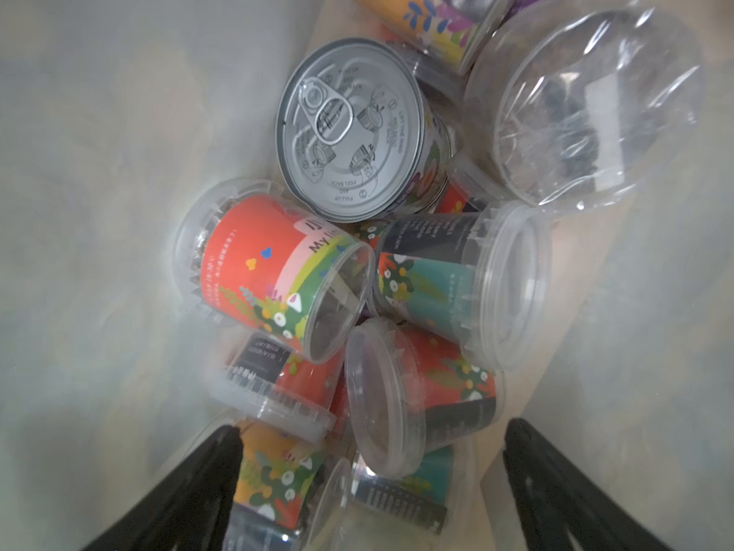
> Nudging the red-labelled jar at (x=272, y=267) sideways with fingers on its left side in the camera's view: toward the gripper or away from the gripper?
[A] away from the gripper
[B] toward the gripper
[B]
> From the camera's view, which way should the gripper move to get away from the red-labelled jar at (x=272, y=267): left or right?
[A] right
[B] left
[A]
